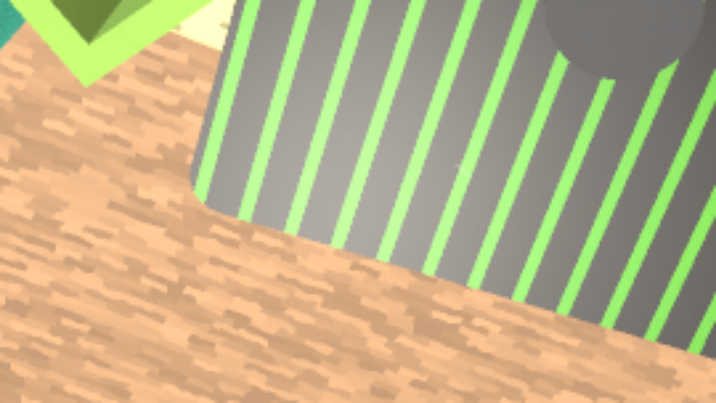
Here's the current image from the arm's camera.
Looking through the camera, point (239, 245) is about 1.31 m away.
The camera sees point (91, 176) at a depth of 1.29 m.
From the lens, point (152, 75) is about 1.23 m away.
Measured from the camera, the closer of point (436, 221) and point (46, 189) is point (436, 221).
The camera sees point (682, 245) at a depth of 0.40 m.
Point (263, 22) is at a depth of 0.38 m.
